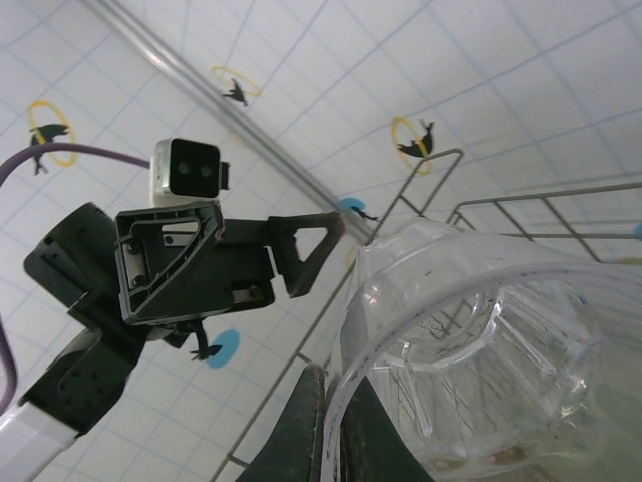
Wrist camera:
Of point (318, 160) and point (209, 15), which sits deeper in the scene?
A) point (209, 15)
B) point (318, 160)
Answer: B) point (318, 160)
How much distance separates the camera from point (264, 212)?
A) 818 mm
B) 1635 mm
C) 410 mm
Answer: A) 818 mm
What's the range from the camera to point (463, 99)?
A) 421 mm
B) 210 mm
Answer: A) 421 mm
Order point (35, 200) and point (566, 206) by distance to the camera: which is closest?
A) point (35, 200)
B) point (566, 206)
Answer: B) point (566, 206)
